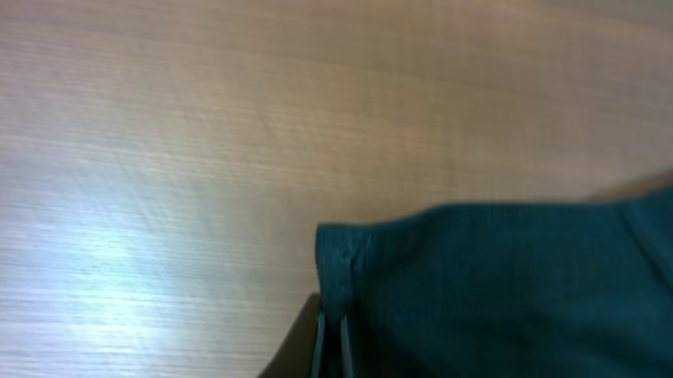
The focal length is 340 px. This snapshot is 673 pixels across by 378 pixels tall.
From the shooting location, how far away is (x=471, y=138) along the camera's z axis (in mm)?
200

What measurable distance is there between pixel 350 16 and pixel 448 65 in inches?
2.81

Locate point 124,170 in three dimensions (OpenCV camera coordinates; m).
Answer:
(-0.104, -0.009, 0.166)

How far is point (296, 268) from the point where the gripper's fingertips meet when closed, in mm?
68

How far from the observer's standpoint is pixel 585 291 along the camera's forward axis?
0.176 metres

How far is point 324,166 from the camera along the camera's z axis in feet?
0.595

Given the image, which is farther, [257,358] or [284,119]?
[284,119]

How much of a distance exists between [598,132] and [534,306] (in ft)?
0.409

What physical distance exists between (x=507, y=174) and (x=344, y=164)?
0.310 ft

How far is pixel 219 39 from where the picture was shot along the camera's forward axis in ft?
0.664

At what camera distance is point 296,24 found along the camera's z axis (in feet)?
0.703

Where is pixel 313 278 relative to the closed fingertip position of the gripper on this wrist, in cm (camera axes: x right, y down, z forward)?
(-1.0, 0.8, 6.4)

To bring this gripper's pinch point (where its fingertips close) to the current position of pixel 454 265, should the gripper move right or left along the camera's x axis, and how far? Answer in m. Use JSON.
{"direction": "right", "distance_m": 0.060}

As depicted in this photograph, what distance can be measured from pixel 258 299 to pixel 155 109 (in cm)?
11.4

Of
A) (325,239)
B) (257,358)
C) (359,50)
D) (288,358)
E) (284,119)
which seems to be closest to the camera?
(288,358)

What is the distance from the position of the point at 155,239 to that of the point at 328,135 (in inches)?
3.95

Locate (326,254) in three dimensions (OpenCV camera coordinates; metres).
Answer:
(-0.005, 0.031, 0.164)

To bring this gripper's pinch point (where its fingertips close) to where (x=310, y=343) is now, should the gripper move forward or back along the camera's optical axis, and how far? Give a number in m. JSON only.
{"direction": "back", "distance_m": 0.030}

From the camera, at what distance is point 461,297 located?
16.7cm

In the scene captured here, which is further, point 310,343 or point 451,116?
point 451,116

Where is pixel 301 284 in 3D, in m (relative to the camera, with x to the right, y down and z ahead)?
(-0.017, 0.044, 0.158)

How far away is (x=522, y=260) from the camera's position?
176 mm

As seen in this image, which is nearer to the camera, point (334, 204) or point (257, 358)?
point (257, 358)

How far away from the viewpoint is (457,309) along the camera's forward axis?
0.165m

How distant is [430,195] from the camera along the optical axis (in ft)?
0.601

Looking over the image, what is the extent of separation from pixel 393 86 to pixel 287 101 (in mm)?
65

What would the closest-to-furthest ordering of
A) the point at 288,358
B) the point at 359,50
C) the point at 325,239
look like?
the point at 288,358, the point at 325,239, the point at 359,50
